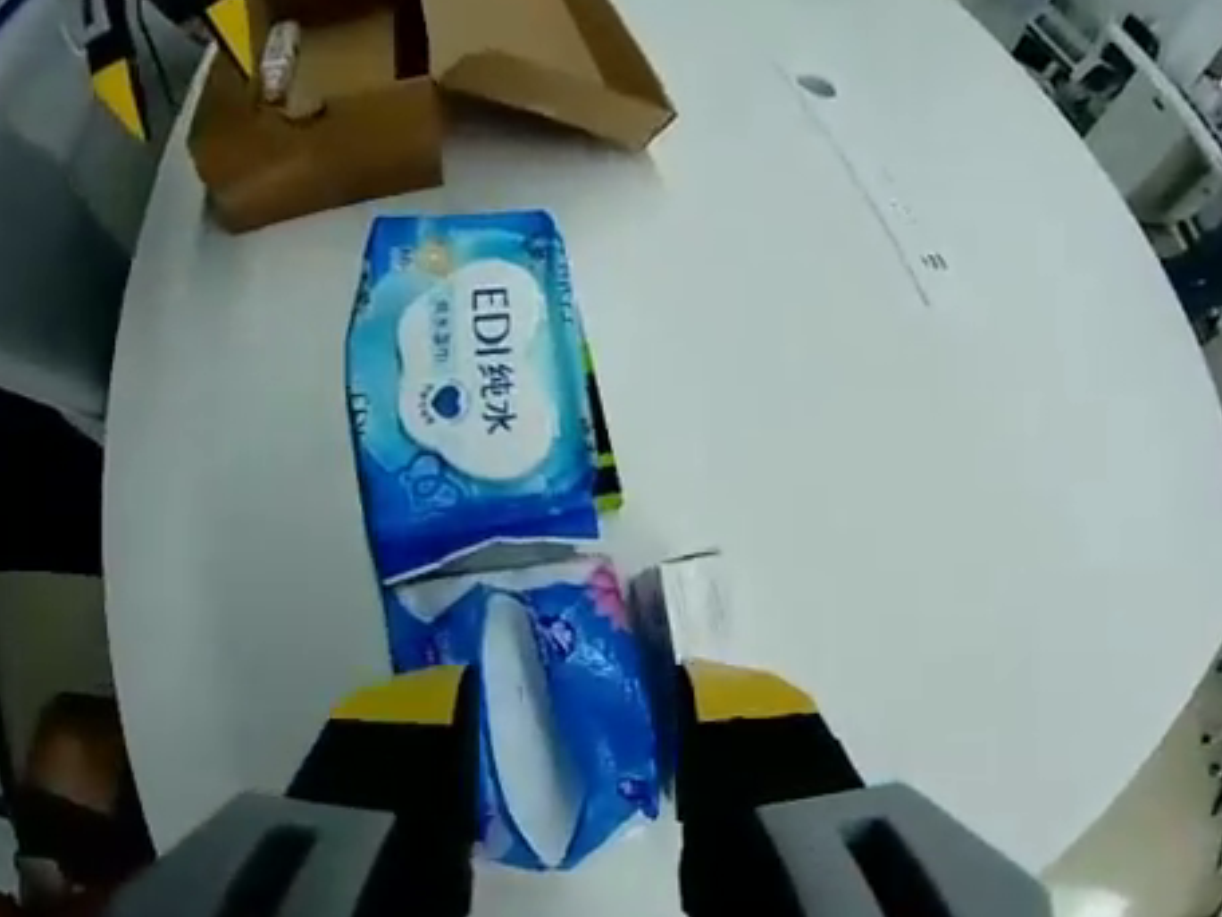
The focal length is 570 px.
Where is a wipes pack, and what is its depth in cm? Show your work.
Location: (467, 382)
Endpoints: (349, 403), (586, 380)
Span in pixels = sqrt((586 - 349)^2 + (403 - 380)^2) = 238 px
Physical span: about 11.5 cm
Depth = focal length * physical span / span in pixels = 570 * 11.5 / 238 = 27.5 cm
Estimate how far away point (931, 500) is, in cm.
29.1
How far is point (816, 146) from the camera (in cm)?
39.7
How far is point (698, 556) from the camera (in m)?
0.213
